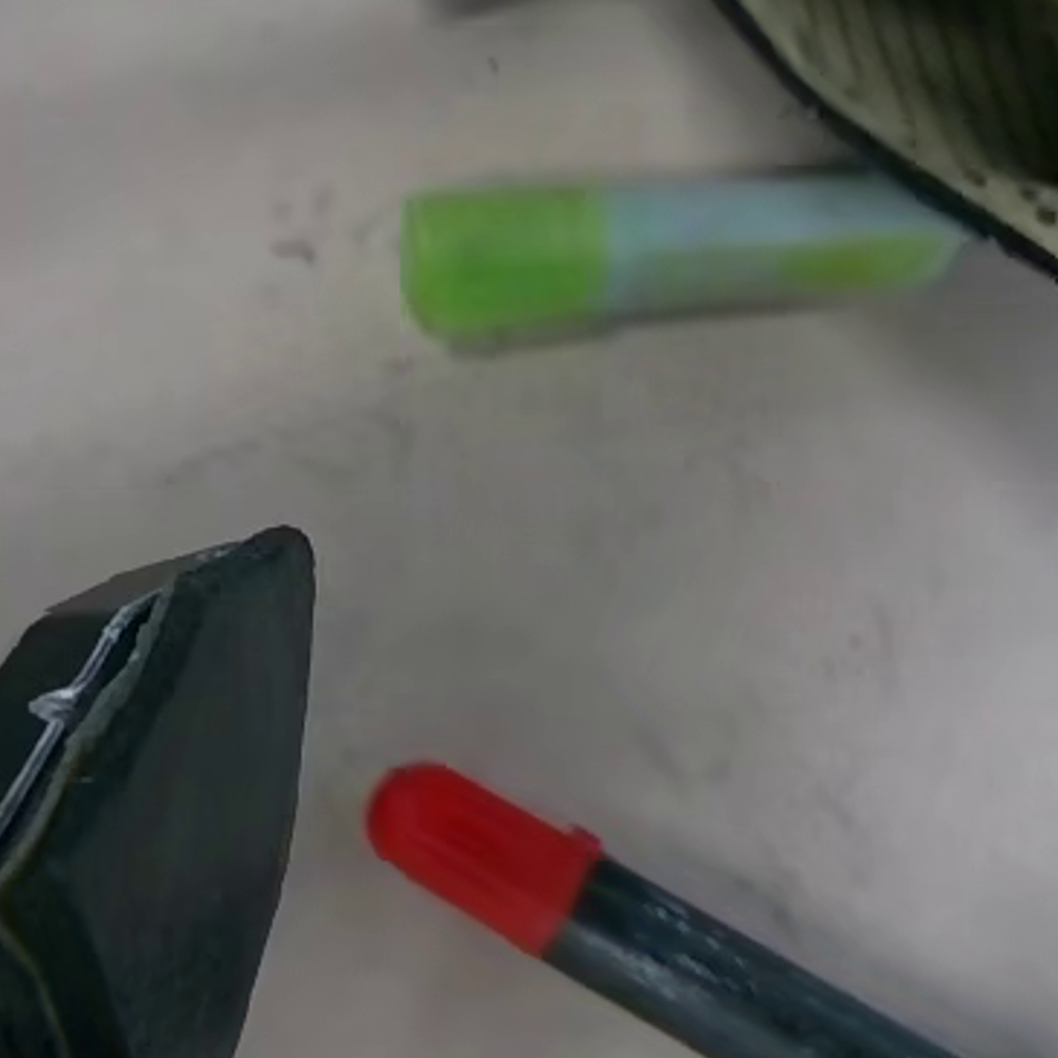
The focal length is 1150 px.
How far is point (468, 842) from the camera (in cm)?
14.4
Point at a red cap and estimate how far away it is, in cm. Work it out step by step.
Pixel: (505, 865)
Endpoints: (375, 792), (573, 901)
Size in the image = √((573 − 375)² + (901 − 792)²) = 226 px
True size ≈ 2.9 cm
Distance = focal length × true size ÷ size in the image = 1150 × 2.9 ÷ 226 = 14.8 cm
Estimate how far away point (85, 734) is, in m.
0.064
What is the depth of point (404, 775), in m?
0.149
